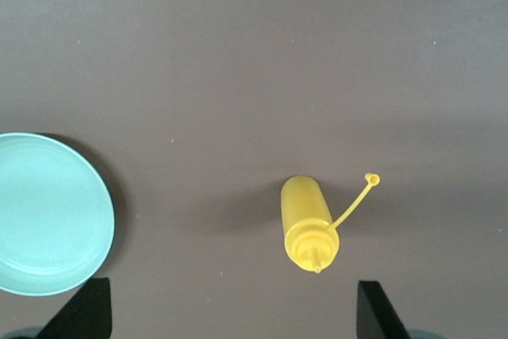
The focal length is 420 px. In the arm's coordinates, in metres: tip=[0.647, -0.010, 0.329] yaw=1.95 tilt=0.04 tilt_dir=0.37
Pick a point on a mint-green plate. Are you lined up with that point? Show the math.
Mint-green plate: at (27, 208)
Where the gripper would land: (253, 143)
Error right in the picture ≈ -0.268 m
Error up in the picture ≈ -0.074 m
Picture right, in the arm's axes = (cos(yaw), sin(yaw)) = (cos(1.95), sin(1.95)) = (-0.370, 0.929)
Picture up, in the arm's axes = (-sin(yaw), cos(yaw)) = (-0.929, -0.370)
Move = error right × picture right + error up × picture up = -0.268 × (-0.370, 0.929) + (-0.074) × (-0.929, -0.370) = (0.168, -0.222) m
Target = tip + move = (0.647, -0.010) + (0.168, -0.222) = (0.815, -0.232) m
Distance to move = √(0.168² + (-0.222)²) = 0.278 m
Lined up (within 0.02 m)? 0.278 ≥ 0.02, so no
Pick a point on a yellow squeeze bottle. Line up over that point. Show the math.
Yellow squeeze bottle: at (312, 238)
Where the gripper would land: (253, 143)
Error right in the picture ≈ 0.052 m
Error up in the picture ≈ -0.056 m
Picture right, in the arm's axes = (cos(yaw), sin(yaw)) = (cos(1.95), sin(1.95)) = (-0.370, 0.929)
Picture up, in the arm's axes = (-sin(yaw), cos(yaw)) = (-0.929, -0.370)
Move = error right × picture right + error up × picture up = 0.052 × (-0.370, 0.929) + (-0.056) × (-0.929, -0.370) = (0.033, 0.069) m
Target = tip + move = (0.647, -0.010) + (0.033, 0.069) = (0.680, 0.059) m
Distance to move = √(0.033² + 0.069²) = 0.076 m
Lined up before the move (within 0.02 m)? 0.076 ≥ 0.02, so no
